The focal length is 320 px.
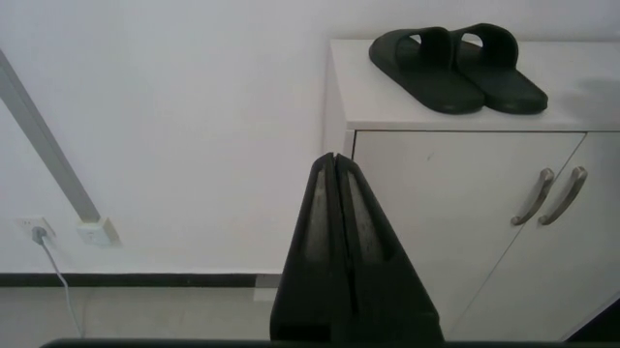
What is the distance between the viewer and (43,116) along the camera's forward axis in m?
0.583

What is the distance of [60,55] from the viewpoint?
51.7 centimetres

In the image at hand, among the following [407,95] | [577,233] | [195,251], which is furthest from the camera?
[195,251]

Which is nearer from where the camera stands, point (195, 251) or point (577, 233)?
point (577, 233)

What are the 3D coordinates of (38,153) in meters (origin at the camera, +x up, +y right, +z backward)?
(0.045, -0.524, -0.608)

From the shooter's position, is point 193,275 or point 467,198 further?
point 193,275

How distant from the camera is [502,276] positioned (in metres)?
0.489

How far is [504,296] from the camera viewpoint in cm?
52.7

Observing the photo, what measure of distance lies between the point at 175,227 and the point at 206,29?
48.9 centimetres

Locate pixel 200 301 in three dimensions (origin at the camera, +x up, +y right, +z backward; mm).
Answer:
(-362, -310, -907)

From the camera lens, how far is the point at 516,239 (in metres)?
0.428

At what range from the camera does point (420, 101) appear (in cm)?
32.7

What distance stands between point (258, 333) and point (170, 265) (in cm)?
30.6

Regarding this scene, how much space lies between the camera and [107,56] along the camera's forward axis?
52.0cm

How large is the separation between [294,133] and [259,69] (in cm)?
14.1

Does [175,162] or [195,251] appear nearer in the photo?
[175,162]

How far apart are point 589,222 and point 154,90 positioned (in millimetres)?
704

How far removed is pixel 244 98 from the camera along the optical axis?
0.573 metres

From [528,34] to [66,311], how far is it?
50.17 inches

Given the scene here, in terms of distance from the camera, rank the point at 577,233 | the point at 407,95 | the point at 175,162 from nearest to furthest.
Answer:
the point at 407,95, the point at 577,233, the point at 175,162

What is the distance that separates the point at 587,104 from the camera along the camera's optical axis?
1.132 feet

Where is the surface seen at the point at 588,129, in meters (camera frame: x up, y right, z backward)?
(0.049, 0.290, -0.318)

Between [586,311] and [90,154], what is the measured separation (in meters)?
1.012
